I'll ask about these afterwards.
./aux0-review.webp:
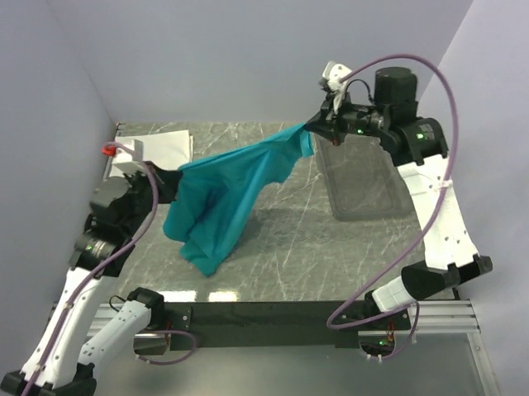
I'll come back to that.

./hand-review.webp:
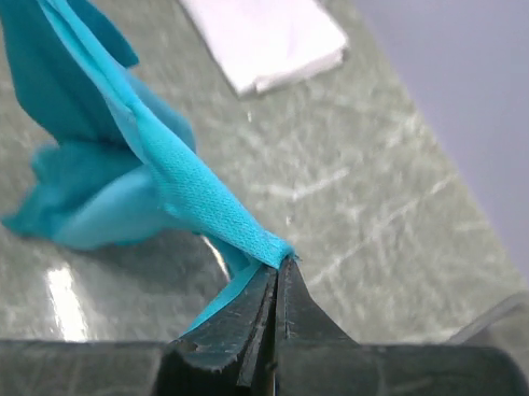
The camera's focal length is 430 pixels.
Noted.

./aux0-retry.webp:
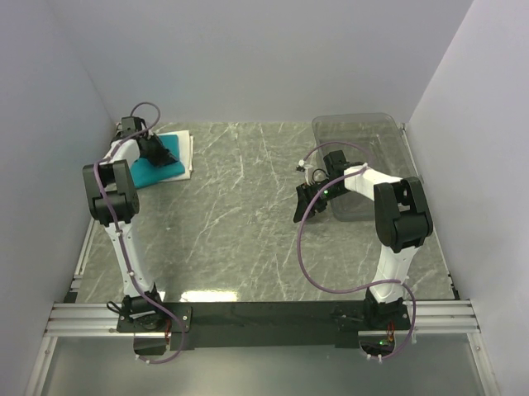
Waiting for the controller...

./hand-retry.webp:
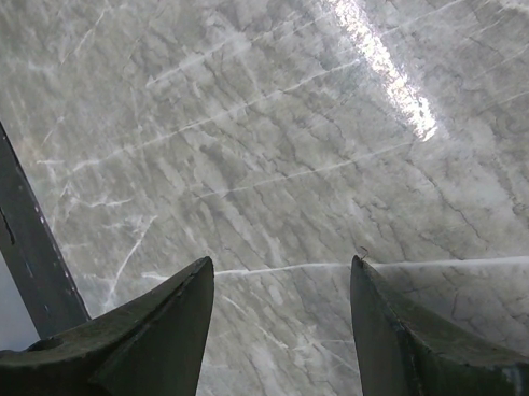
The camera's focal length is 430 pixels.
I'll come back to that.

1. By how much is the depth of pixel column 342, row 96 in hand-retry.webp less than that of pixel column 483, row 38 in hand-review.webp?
0.392 m.
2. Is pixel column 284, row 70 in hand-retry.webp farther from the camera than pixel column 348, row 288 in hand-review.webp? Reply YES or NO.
NO.
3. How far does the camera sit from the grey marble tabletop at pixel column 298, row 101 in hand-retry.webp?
Around 0.169 m.
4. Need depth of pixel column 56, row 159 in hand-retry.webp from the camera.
Around 0.330 m.
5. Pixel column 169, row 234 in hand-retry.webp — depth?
Around 0.247 m.
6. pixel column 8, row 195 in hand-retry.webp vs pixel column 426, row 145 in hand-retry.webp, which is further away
Pixel column 8, row 195 in hand-retry.webp.
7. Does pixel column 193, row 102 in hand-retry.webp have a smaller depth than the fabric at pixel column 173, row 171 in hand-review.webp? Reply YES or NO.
NO.
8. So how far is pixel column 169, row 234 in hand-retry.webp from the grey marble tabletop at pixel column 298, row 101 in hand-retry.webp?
Around 0.119 m.
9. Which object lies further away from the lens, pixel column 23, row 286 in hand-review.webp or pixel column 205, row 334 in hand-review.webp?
Pixel column 23, row 286 in hand-review.webp.
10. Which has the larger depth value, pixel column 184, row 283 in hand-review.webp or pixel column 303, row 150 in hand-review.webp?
Pixel column 303, row 150 in hand-review.webp.
